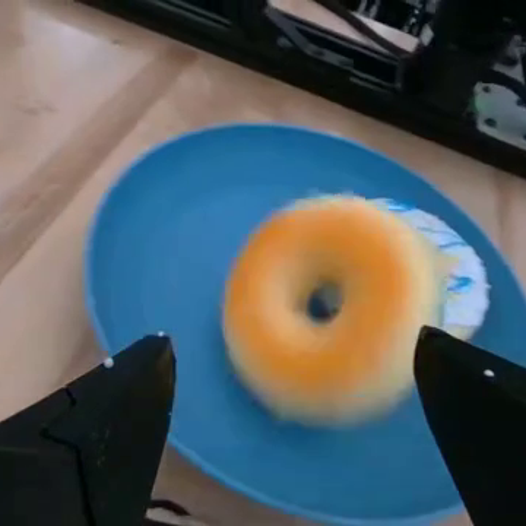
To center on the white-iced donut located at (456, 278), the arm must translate right.
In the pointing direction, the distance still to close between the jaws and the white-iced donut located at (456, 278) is 0.08 m.
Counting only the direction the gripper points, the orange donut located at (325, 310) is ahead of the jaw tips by 0.06 m.
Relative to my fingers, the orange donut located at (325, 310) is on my right.
